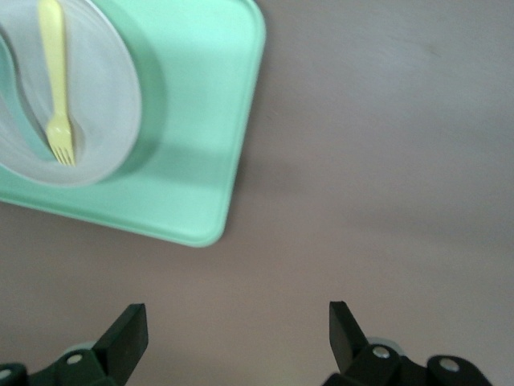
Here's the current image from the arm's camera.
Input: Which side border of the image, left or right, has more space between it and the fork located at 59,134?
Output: right
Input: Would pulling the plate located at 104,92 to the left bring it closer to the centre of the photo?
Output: no
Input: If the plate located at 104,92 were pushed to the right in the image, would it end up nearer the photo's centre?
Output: yes
